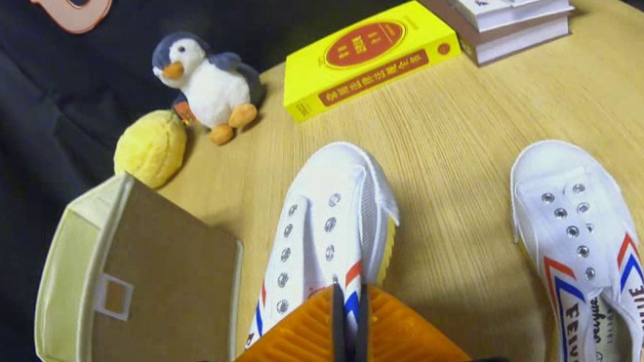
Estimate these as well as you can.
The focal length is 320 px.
Input: Verify: the bumpy yellow plush ball has smaller depth from the camera than the spot at pixel x=554, y=163. Reply YES or NO. If it isn't there, say "NOT_FOUND".
Output: NO.
Input: Is the thick yellow book more distant from the camera than 840mm? Reply YES or NO. If it isn't there, say "NOT_FOUND".
Output: NO.
Input: What's the camera depth reading for the storage box at x=144, y=296? In mm, please. If it isn't there, say "NOT_FOUND".
Output: Approx. 226mm.
Input: Looking at this photo, what's the depth of the spot at pixel x=155, y=214? In mm, please.
Output: Approx. 271mm.
Input: Where in the image do you see a fuzzy penguin toy, and how far from the camera (in mm)? If it isn't there, say "NOT_FOUND".
Output: x=207, y=86, 483mm
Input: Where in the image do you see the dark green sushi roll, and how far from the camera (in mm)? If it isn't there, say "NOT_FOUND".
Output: NOT_FOUND
